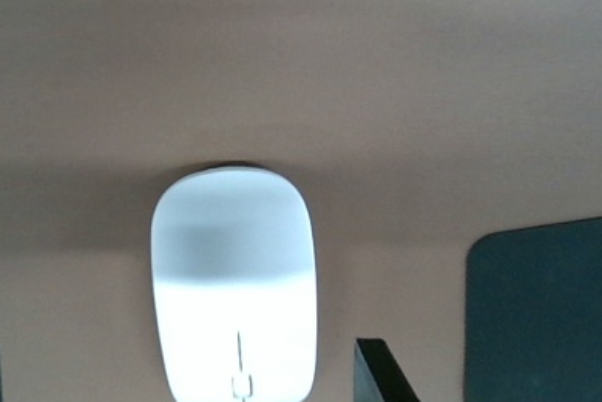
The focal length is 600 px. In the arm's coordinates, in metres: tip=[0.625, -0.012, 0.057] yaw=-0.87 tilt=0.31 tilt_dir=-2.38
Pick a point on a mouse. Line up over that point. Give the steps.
Mouse: pixel (232, 226)
Where the gripper would land: (185, 248)
Offset right in the image ≈ 0.017 m
Offset up in the image ≈ 0.006 m
Image right, in the arm's axes = (cos(yaw), sin(yaw)) = (cos(-0.87), sin(-0.87)) = (0.645, -0.764)
Image up, in the arm's axes = (-sin(yaw), cos(yaw)) = (0.764, 0.645)
Move = offset right * image right + offset up * image up = 0.017 * (0.645, -0.764) + 0.006 * (0.764, 0.645) = (0.016, -0.009) m
New position = tip + move = (0.625, -0.012) + (0.016, -0.009) = (0.641, -0.021) m
Distance to move = sqrt(0.016^2 + (-0.009)^2) = 0.018 m
Already lined up (within 0.02 m)? 0.018 < 0.02, so yes
